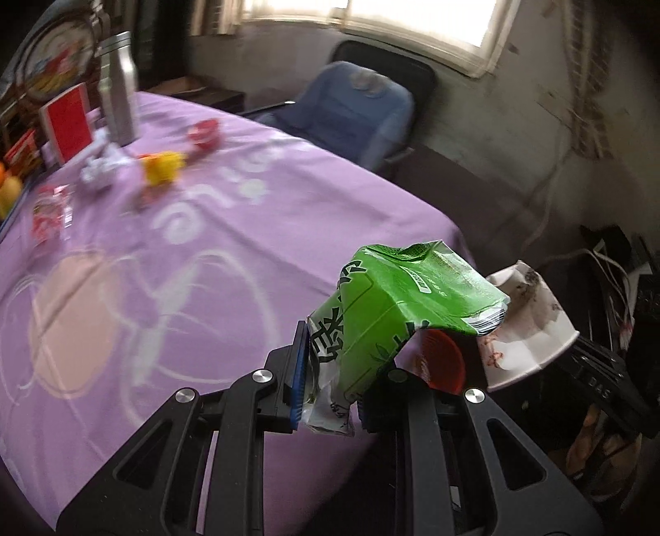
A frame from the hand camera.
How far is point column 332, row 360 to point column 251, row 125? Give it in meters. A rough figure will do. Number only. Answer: 0.38
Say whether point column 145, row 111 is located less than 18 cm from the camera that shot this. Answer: no
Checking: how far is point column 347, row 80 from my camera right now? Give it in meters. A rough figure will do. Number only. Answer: 0.66
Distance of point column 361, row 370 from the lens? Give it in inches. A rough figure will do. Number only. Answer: 3
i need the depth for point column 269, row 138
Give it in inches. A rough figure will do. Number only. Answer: 13
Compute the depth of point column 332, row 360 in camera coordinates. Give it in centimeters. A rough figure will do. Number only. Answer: 9
